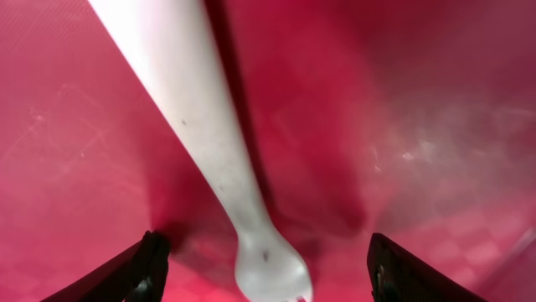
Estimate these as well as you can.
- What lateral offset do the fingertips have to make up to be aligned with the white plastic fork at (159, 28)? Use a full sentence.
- Compared with the fingertips, the white plastic fork at (159, 28) sits off to the side by 0.022m left.
